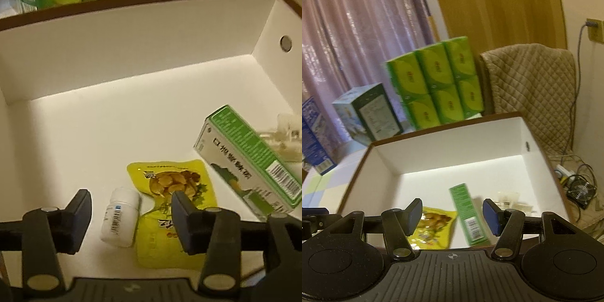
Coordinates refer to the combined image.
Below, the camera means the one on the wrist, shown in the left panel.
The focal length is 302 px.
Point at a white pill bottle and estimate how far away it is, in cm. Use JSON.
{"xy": [119, 221], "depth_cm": 24.4}
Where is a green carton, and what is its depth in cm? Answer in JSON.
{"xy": [253, 161], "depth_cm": 24.6}
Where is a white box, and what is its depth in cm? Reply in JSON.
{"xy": [123, 57], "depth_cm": 33.0}
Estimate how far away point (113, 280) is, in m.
0.061
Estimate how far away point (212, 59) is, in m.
0.389
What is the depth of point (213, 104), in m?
0.350
